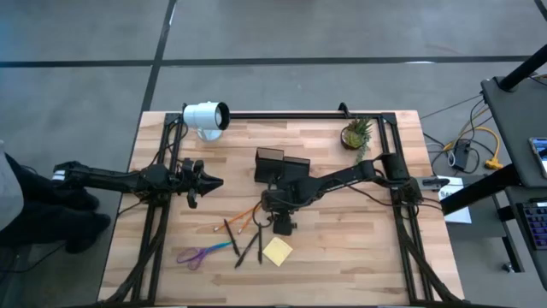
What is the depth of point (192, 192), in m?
0.795
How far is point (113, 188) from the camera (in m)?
0.879
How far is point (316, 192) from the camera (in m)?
0.742
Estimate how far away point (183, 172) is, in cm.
81.9
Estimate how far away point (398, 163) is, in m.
0.697
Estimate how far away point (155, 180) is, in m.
0.765
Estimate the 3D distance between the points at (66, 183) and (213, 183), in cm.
42.9
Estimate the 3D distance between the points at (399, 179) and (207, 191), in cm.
56.4
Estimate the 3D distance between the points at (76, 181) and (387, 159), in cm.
90.1
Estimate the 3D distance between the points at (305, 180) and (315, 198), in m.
0.058
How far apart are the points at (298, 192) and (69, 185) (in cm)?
68.7
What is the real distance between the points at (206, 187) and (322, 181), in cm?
37.2
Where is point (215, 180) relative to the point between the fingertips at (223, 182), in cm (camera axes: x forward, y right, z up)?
-0.4, -2.4, 0.9
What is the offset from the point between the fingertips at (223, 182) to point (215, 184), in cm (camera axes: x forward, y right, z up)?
-1.7, -2.2, -0.4
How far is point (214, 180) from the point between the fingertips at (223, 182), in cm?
3.1
